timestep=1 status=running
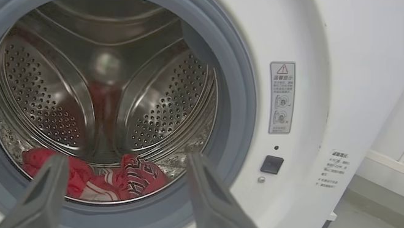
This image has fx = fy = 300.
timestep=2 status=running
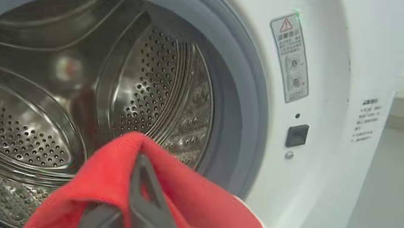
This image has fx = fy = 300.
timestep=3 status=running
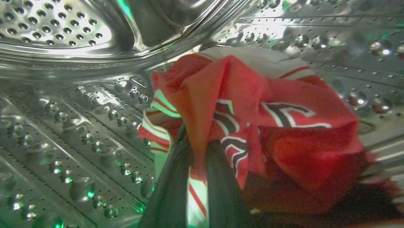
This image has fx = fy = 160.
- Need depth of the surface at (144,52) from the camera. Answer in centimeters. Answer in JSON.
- {"result_cm": 28.2}
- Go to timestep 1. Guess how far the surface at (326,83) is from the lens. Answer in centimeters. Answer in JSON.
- {"result_cm": 35.5}
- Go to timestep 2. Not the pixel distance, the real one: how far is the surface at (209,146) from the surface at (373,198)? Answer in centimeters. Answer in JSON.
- {"result_cm": 84.5}
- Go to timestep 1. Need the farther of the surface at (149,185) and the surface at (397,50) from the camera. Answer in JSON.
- {"result": "surface at (149,185)"}
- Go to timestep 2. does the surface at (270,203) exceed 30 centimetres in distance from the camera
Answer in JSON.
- {"result": true}
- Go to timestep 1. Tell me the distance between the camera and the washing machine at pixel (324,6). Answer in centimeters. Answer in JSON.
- {"result_cm": 32.1}
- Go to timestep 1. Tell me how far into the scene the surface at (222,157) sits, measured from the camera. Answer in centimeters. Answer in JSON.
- {"result_cm": 37.8}
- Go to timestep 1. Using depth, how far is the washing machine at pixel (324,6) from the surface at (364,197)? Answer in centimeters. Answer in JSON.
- {"result_cm": 146.5}
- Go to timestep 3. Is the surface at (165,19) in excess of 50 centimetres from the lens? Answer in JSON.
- {"result": false}
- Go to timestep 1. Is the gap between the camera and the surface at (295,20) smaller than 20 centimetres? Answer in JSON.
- {"result": false}
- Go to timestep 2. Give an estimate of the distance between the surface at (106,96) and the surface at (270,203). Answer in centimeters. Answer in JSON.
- {"result_cm": 40.7}
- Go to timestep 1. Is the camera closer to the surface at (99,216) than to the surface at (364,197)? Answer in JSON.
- {"result": true}
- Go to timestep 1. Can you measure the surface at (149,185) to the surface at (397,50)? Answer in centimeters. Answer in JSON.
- {"result_cm": 40.9}
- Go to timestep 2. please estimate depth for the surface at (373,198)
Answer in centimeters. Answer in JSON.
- {"result_cm": 101.2}
